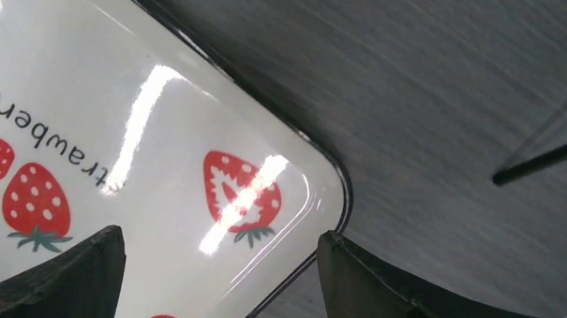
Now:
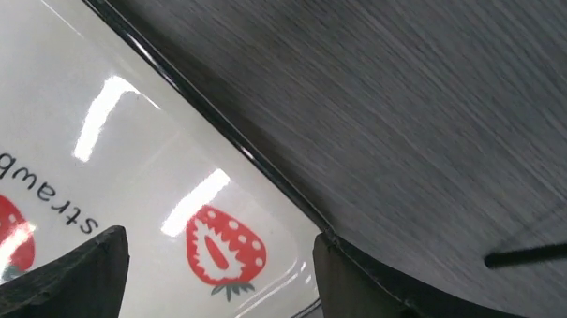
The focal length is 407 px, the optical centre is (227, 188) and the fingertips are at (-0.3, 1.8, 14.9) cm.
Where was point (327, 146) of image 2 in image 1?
[323, 81]
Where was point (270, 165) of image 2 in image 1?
[277, 108]
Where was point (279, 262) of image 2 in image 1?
[294, 202]
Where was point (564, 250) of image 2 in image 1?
[561, 153]
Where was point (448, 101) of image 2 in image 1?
[429, 23]
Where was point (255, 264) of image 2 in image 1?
[271, 206]
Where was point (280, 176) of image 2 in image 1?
[288, 118]
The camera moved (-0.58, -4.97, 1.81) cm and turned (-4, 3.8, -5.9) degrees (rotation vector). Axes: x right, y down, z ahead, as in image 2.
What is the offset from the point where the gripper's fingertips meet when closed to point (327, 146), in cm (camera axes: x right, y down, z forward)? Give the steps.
Match in image 1: (323, 81)
Lens distortion: small
With the camera's turn undone = (323, 81) rotated by (4, -3.8, 5.9) degrees = (309, 61)
Disparity in y = 61 - 146 = -85 px
Pixels from centre = 61 - 188 = -127 px
Depth = (focal length * move down - pixels from centre * move ahead) / disparity = (407 * (-4.97) - (-127) * 1.81) / (-85) = (-2022.79 - (-229.87)) / (-85) = -1792.92 / (-85) = 21.1 cm
Right of the camera = (x - centre x) * depth / focal length = (327 - 227) * 21.1 / 407 = 5.2 cm
Down from the camera = (y - centre y) * depth / focal length = (146 - 188) * 21.1 / 407 = -2.2 cm
Offset = (right, down, depth) - fingertips = (5.2, -2.2, 21.1) - (-0.3, 1.8, 14.9) = (5.5, -4.0, 6.2) cm
Between the fingers? no
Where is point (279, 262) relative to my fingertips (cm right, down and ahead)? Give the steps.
Match in image 1: (294, 202)
Lens distortion: small
With the camera's turn undone = (294, 202) rotated by (4, -3.8, 5.9) degrees = (266, 179)
Disparity in y = 179 - 262 = -83 px
Pixels from centre = 179 - 188 = -9 px
Depth = (focal length * move down - pixels from centre * move ahead) / disparity = (407 * (-4.97) - (-9) * 1.81) / (-83) = (-2022.79 - (-16.29)) / (-83) = -2006.5 / (-83) = 24.2 cm
Right of the camera = (x - centre x) * depth / focal length = (279 - 227) * 24.2 / 407 = 3.1 cm
Down from the camera = (y - centre y) * depth / focal length = (262 - 188) * 24.2 / 407 = 4.4 cm
Offset = (right, down, depth) - fingertips = (3.1, 4.4, 24.2) - (-0.3, 1.8, 14.9) = (3.4, 2.6, 9.3) cm
Between the fingers? no
